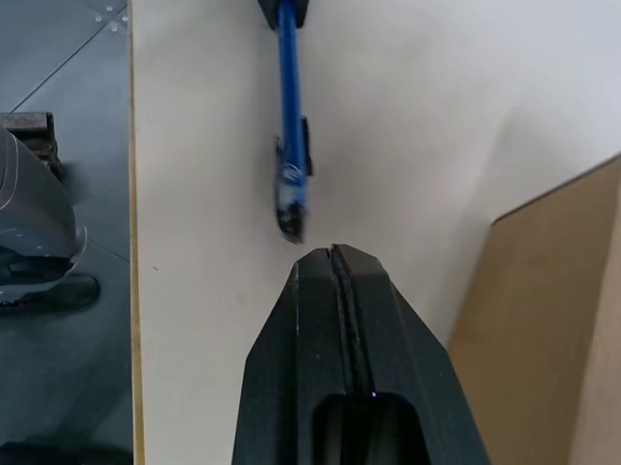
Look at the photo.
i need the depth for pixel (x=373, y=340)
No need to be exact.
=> 6 cm.
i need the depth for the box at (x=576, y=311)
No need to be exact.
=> 10 cm.
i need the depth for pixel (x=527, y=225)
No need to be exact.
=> 14 cm.
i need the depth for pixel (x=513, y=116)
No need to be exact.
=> 19 cm.
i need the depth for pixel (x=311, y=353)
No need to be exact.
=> 6 cm.
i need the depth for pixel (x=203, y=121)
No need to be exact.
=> 15 cm.
